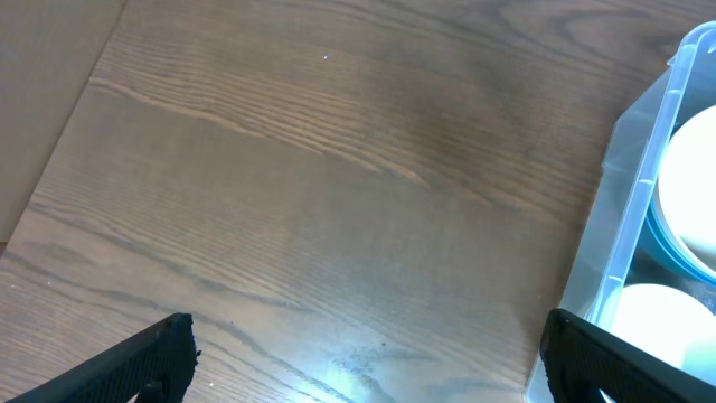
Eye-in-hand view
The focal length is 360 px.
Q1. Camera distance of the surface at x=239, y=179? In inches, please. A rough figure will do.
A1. Roughly 18 in from the viewpoint.

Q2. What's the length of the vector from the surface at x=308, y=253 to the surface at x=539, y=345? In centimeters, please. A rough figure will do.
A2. roughly 28 cm

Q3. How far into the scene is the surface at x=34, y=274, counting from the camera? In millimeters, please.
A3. It's about 474 mm away.

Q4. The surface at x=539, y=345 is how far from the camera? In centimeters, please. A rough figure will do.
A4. 39 cm from the camera.

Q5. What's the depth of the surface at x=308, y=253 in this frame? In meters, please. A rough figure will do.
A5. 0.44 m, roughly.

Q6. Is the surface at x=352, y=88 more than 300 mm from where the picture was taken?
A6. Yes

